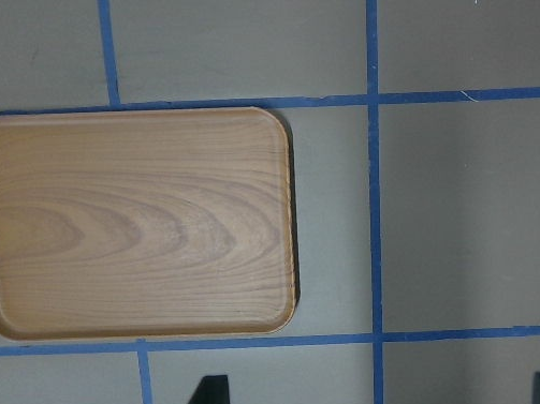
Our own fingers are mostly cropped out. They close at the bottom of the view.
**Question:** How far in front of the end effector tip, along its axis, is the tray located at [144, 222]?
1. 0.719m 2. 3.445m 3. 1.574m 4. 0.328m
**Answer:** 4. 0.328m

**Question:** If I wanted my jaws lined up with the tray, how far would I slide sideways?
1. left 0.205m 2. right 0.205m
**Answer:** 1. left 0.205m

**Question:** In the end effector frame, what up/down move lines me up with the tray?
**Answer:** up 0.006m

